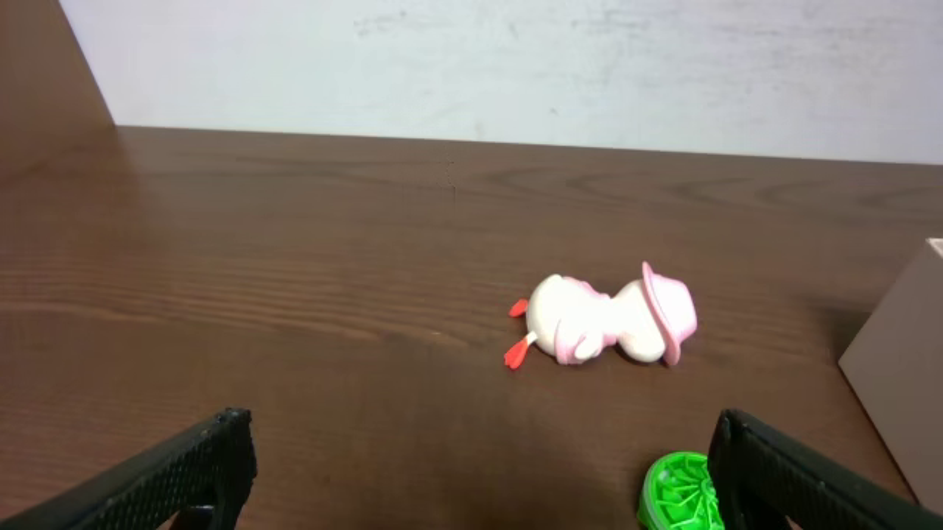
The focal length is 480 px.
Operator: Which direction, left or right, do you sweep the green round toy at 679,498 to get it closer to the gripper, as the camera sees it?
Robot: Left.
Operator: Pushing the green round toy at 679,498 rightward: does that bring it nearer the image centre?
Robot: No.
